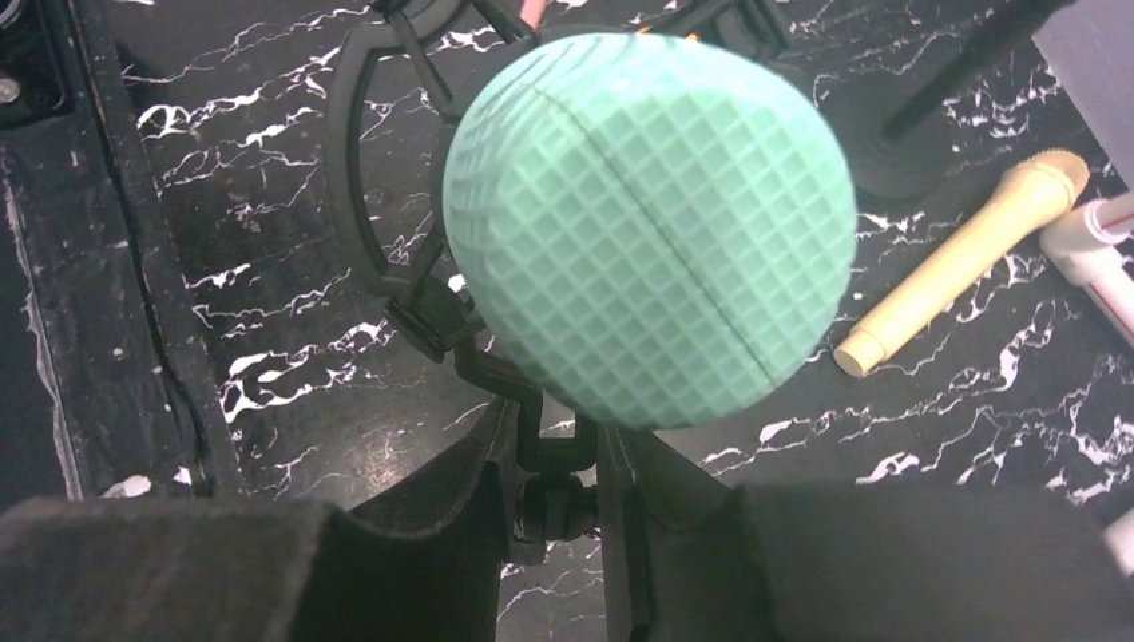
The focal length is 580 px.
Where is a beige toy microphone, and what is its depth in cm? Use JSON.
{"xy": [1041, 186], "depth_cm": 41.1}
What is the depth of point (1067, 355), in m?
0.429
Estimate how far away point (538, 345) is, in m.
0.090
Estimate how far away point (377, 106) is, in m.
0.436
